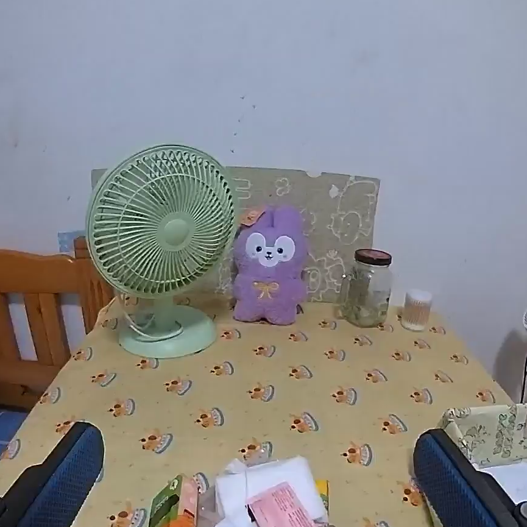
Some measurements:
- So that the arms' paths don't cross, which object should the left-hand arm in the image handle, the green desk fan or the purple plush rabbit?
- The green desk fan.
- If the image were rotated 90 degrees counterclockwise, would the green desk fan be below or above the purple plush rabbit?
- Below.
